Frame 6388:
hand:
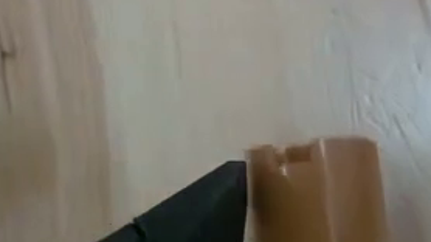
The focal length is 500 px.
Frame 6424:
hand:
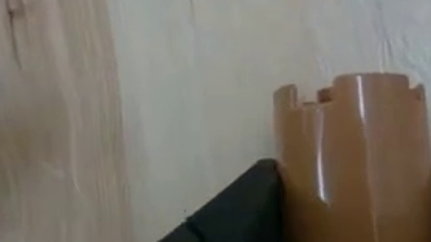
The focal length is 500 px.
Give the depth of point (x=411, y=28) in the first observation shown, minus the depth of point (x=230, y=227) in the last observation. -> 5.9 centimetres.
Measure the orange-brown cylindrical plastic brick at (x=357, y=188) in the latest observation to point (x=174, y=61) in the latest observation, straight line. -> 6.3 centimetres.
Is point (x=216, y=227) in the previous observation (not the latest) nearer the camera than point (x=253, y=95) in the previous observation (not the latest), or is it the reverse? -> Point (x=216, y=227) in the previous observation (not the latest).
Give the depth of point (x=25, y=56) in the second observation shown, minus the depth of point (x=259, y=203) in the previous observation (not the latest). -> 2.6 centimetres.
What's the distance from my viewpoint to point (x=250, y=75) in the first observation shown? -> 14.1 centimetres.
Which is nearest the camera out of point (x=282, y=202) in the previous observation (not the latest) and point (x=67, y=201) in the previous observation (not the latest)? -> Point (x=282, y=202) in the previous observation (not the latest).
